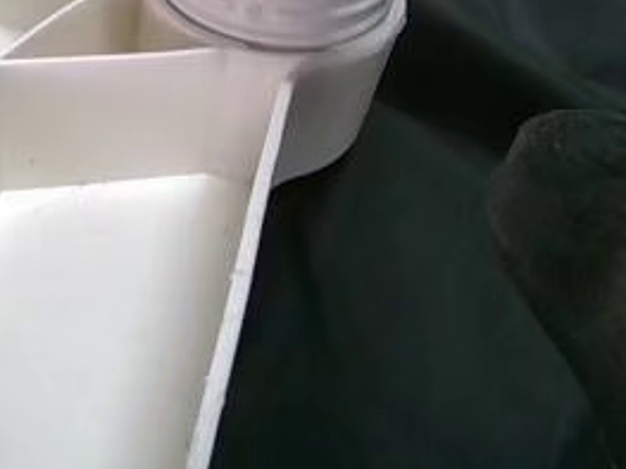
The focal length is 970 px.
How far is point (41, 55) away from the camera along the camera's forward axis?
19.9 centimetres

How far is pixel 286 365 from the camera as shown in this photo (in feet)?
0.683

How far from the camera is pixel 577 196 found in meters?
0.090

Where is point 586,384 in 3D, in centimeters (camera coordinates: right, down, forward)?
(2.4, 1.3, 9.4)

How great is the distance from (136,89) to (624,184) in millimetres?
133

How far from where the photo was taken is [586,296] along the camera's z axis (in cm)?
9.2

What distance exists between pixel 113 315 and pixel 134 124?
1.67 inches

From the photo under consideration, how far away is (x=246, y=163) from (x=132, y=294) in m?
0.042

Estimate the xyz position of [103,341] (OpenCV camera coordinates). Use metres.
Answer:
(-0.039, 0.020, 0.181)

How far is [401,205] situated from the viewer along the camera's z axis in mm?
244

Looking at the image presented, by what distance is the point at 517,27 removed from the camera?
300 millimetres

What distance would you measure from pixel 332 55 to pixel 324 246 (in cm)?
4.8

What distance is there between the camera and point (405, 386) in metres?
0.211

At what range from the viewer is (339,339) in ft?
0.707

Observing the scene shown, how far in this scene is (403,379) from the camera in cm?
21.2

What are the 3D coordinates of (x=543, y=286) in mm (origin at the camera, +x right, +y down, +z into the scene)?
(22, 5, 99)

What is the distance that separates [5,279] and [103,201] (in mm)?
29

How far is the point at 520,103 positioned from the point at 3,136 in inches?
5.73
